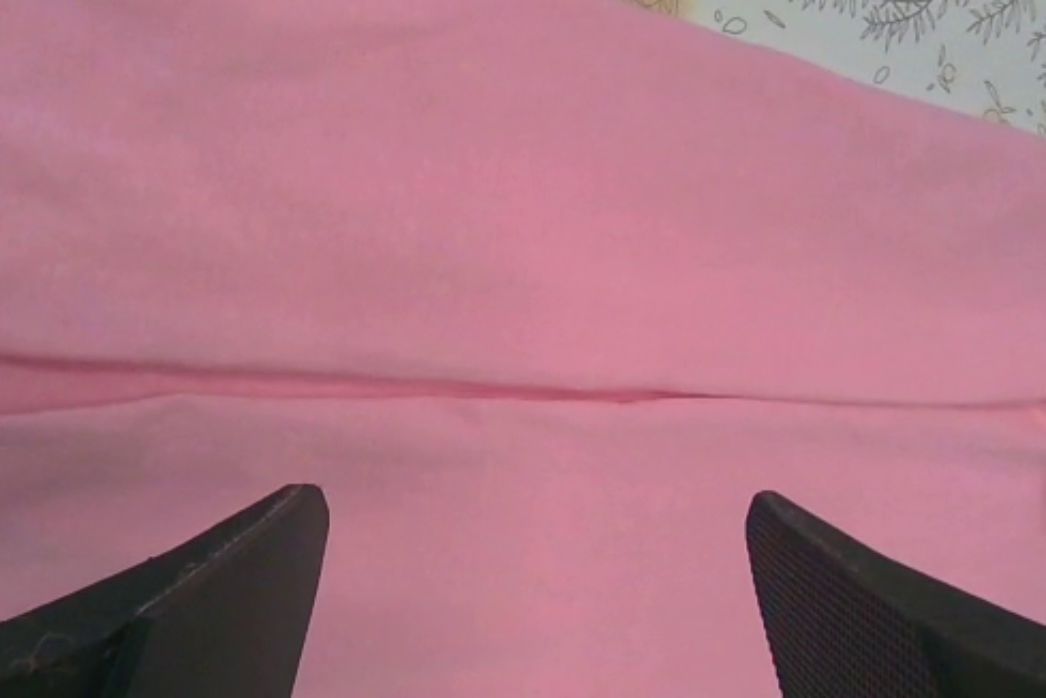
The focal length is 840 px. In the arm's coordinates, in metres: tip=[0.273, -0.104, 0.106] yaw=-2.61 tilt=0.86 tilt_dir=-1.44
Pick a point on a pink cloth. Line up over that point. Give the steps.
Pink cloth: at (251, 200)
Going straight down, the gripper lands at: (399, 438)
Gap right in the image ≈ -0.037 m
Gap up in the image ≈ 0.062 m
Image right, in the arm's axes = (cos(yaw), sin(yaw)) = (cos(-2.61), sin(-2.61)) = (-0.862, -0.507)
Image up, in the arm's axes = (-sin(yaw), cos(yaw)) = (0.507, -0.862)
Move = gap right × image right + gap up × image up = -0.037 × (-0.862, -0.507) + 0.062 × (0.507, -0.862) = (0.063, -0.035) m
Goal = tip + move = (0.273, -0.104) + (0.063, -0.035) = (0.336, -0.139) m
Distance to move = √(0.063² + (-0.035)²) = 0.072 m
Lined up to begin with (within 0.02 m)? 0.072 ≥ 0.02, so no
